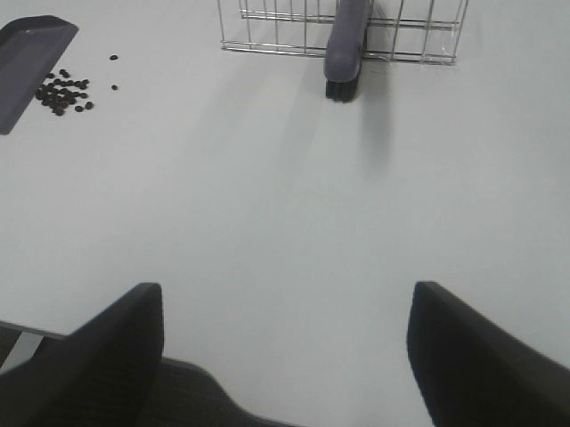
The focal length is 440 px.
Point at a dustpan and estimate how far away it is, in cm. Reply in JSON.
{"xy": [28, 62], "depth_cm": 59.2}
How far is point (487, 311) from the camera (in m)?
0.351
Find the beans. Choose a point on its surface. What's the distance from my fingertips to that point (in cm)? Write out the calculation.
Where the fingertips would meet: pixel (285, 313), depth ~ 12.0 cm
Beans: pixel (64, 92), depth ~ 54.7 cm
Ahead = object depth - fingertip depth = 54.7 - 12.0 = 42.7 cm
Right of the fingertips ~ -26.9 cm
Down from the fingertips ~ -15.9 cm
Distance = sqrt(ahead**2 + right**2 + down**2) = sqrt(42.7**2 + (-26.9)**2 + (-15.9)**2) = 52.9 cm
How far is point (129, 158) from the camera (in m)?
0.477
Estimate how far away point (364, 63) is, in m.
0.558
